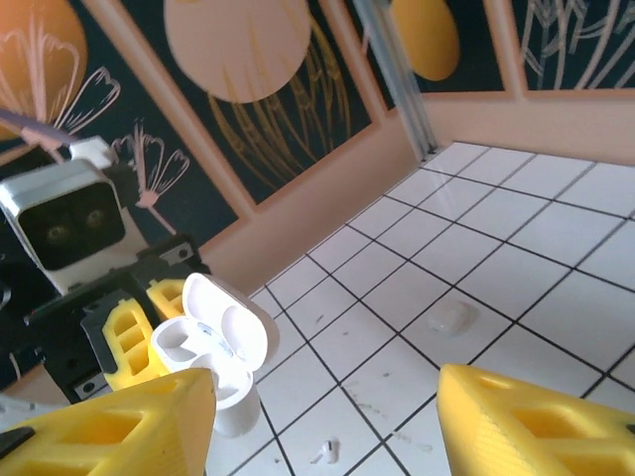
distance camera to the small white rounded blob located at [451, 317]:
488 mm
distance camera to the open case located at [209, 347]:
161 mm
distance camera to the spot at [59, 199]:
167 mm
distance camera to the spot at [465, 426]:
76 mm
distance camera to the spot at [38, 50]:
565 mm
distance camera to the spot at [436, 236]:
626 mm
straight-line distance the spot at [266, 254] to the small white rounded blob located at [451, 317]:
434 mm
